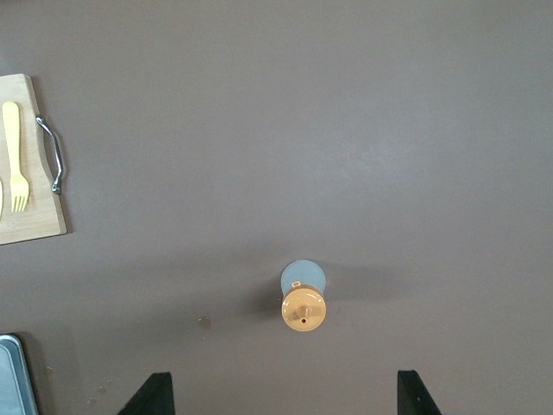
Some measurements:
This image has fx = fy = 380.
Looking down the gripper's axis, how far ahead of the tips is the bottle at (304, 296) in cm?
around 28 centimeters
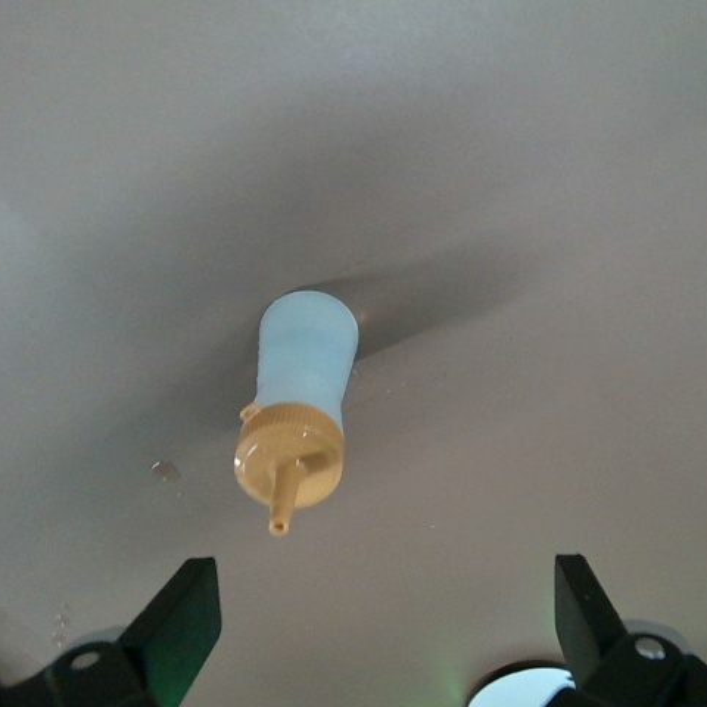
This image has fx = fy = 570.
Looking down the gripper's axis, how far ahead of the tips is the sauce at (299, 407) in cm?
around 12 centimeters
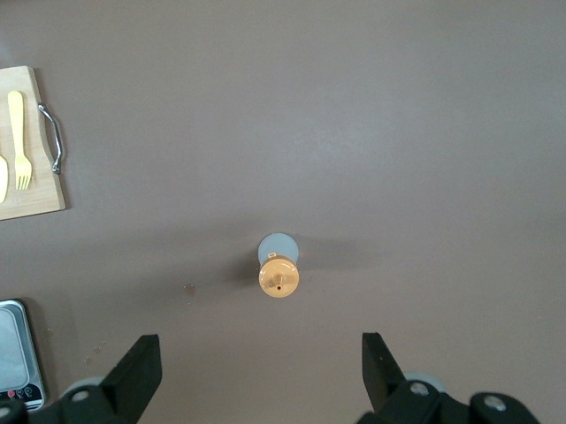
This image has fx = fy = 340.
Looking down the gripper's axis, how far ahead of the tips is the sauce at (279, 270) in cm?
around 28 centimeters
